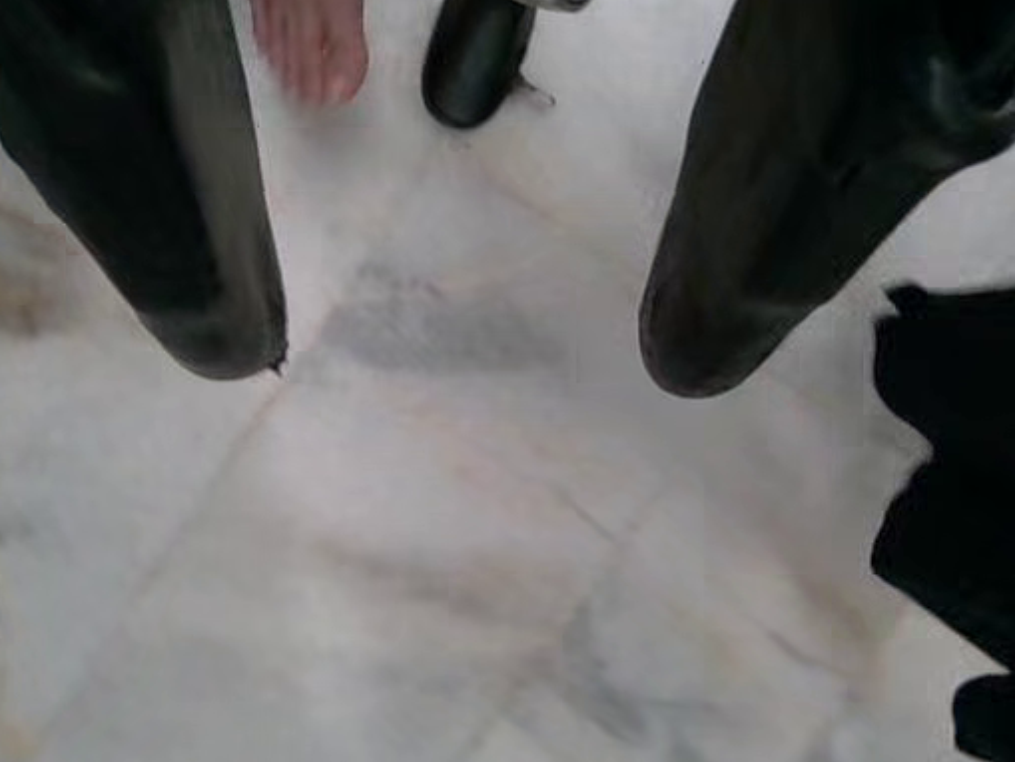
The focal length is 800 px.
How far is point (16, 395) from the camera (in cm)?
64.5
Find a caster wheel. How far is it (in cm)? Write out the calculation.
Pixel: (481, 34)
Edges: (430, 41), (520, 69)
Size in the image = sqrt((520 - 430)^2 + (69 - 41)^2) = 94 px
Actual size: about 7.0 cm
Depth = focal length * actual size / size in the image = 800 * 7.0 / 94 = 59.6 cm
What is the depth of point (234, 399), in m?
0.639
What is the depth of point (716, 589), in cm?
67.3
